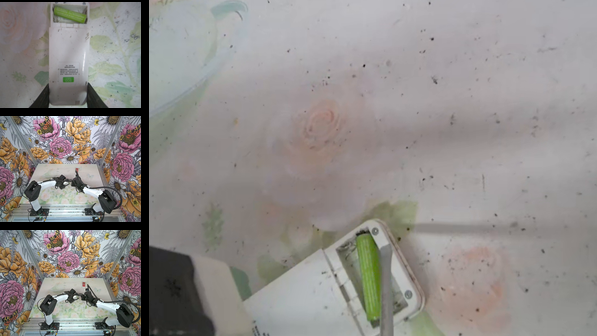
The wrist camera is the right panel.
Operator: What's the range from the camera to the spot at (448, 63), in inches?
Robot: 9.7 inches
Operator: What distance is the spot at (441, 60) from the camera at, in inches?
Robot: 9.9 inches
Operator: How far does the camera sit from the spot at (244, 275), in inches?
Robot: 10.4 inches
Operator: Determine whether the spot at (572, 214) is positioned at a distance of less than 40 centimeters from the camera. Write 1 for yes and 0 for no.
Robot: 1
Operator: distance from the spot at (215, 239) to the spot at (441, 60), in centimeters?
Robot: 20.4 centimeters
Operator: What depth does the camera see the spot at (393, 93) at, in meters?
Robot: 0.259 meters
